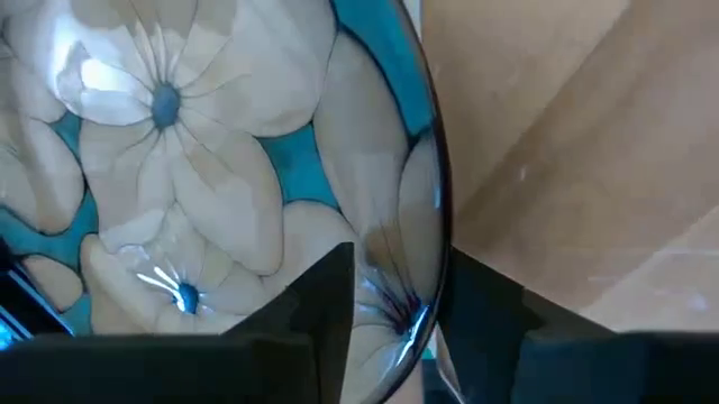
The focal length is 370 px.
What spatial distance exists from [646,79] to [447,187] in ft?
0.17

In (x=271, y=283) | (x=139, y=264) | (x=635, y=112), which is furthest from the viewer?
(x=139, y=264)

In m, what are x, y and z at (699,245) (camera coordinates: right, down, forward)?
(0.082, 0.010, 0.087)

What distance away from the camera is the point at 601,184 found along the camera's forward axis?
90 mm

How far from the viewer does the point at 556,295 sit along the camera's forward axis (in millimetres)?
104

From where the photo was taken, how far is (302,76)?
11.2 cm

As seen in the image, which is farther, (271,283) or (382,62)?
(271,283)

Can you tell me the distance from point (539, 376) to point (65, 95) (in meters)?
0.19

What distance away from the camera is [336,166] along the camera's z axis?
0.12 metres

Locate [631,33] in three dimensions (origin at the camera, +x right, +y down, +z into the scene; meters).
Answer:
(0.060, -0.037, 0.079)

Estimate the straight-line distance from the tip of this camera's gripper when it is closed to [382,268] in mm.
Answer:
6

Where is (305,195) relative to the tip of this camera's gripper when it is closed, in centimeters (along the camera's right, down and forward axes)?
(-2.8, -2.1, 1.4)

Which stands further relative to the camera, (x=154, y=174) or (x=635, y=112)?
(x=154, y=174)

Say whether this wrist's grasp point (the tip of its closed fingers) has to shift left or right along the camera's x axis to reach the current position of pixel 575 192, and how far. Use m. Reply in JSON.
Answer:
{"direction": "right", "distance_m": 0.046}

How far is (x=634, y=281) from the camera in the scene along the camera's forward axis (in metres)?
0.10

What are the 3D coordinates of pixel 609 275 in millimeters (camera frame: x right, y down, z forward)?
(68, 20, 97)

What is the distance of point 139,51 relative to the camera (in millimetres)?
132

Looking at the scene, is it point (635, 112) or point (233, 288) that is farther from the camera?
point (233, 288)

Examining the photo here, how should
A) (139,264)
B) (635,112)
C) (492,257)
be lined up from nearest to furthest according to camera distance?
(635,112) → (492,257) → (139,264)

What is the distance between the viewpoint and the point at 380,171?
0.354 ft

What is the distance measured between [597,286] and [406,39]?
0.279ft

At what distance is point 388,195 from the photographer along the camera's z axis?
10.8cm

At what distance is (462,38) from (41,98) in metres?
0.17

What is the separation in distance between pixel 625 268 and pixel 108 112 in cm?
18.7

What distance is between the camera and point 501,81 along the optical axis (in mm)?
92

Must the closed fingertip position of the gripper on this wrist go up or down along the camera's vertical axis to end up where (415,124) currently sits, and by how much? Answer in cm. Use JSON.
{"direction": "up", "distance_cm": 4.0}

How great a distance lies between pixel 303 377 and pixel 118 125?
148mm
